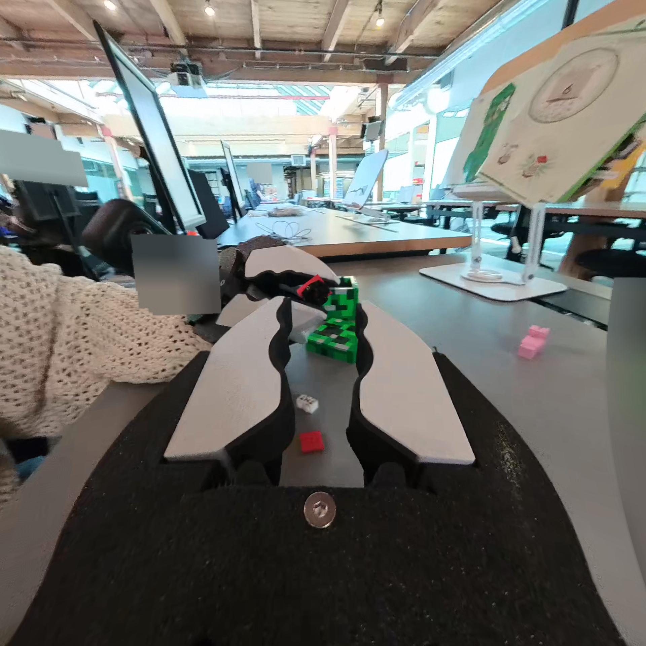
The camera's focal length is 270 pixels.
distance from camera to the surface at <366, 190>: 107.9 centimetres
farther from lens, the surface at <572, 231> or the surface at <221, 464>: The surface at <572, 231>
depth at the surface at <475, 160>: 52.9 centimetres
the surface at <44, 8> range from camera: 348.4 centimetres
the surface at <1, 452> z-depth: 27.1 centimetres
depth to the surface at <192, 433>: 6.6 centimetres
